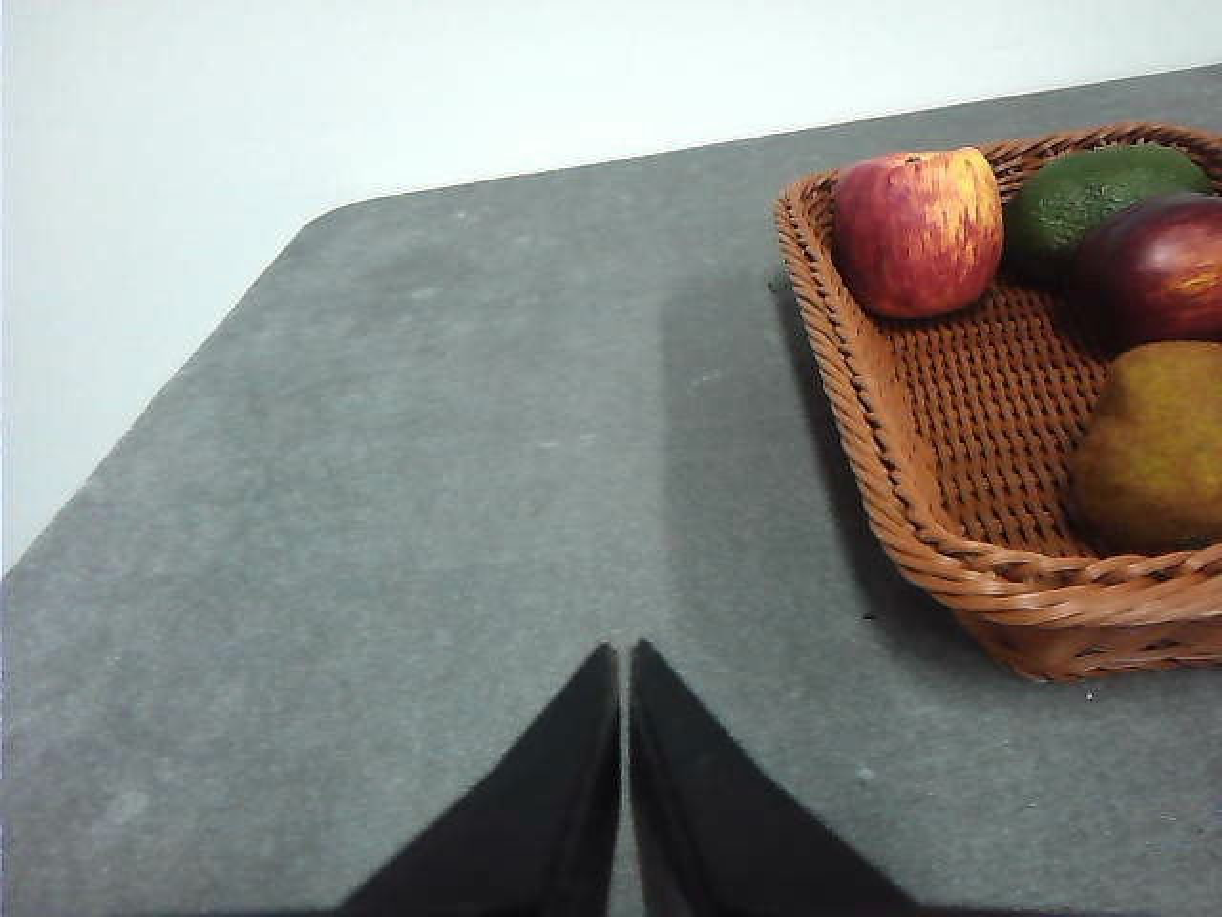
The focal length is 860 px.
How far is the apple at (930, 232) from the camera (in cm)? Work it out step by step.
Physical size ≈ 6.8 cm
Edges: (833, 232), (1001, 232)
Apparent size = 1001 − 833 = 168 px
Depth = focal length × physical size ÷ apparent size = 860 × 6.8 ÷ 168 = 34.8 cm
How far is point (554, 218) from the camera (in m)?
0.618
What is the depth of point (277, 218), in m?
0.731
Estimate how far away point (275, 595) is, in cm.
32.4
